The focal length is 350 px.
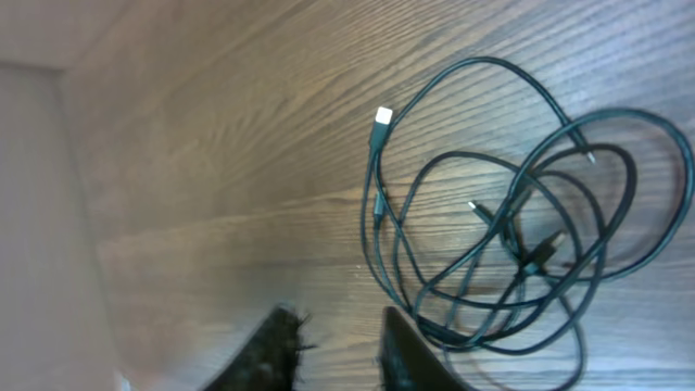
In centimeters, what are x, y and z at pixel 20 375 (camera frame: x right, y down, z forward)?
(-61.8, 34.6, 66.9)

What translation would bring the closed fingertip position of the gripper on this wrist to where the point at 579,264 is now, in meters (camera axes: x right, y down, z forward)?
(0.171, 0.017, 0.159)

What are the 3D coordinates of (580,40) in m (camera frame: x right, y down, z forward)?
(0.169, -0.110, 0.250)

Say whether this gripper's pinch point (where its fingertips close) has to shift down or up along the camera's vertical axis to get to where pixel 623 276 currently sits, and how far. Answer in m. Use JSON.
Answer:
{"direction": "down", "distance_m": 0.025}

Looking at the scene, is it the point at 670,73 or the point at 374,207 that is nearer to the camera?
the point at 670,73

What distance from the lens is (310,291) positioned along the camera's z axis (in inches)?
17.08

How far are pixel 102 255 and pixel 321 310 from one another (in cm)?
62.3

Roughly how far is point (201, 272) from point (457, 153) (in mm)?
448

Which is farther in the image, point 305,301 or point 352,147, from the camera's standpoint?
point 305,301

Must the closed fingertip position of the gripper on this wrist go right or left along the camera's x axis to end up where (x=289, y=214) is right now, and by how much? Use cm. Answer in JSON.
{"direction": "left", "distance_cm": 6.7}

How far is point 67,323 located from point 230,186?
1.865 feet

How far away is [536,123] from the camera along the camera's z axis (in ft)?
0.893

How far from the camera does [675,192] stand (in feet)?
0.761

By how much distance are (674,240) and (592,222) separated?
47mm

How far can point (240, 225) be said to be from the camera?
1.614 ft

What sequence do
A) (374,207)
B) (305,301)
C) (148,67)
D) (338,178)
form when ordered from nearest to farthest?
(374,207), (338,178), (305,301), (148,67)

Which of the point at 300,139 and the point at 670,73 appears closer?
the point at 670,73

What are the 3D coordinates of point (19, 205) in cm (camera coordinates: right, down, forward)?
(-66.3, 2.5, 71.1)

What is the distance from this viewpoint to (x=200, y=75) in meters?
0.498

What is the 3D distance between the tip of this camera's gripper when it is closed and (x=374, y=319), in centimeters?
31.0

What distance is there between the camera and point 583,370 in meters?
0.277

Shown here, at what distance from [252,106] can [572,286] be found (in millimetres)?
388

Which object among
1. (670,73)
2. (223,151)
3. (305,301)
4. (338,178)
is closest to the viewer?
(670,73)

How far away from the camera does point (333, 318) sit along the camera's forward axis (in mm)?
418

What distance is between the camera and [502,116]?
11.24 inches

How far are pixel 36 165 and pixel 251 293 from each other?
2.020 ft

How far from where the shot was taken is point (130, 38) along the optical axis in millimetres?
590
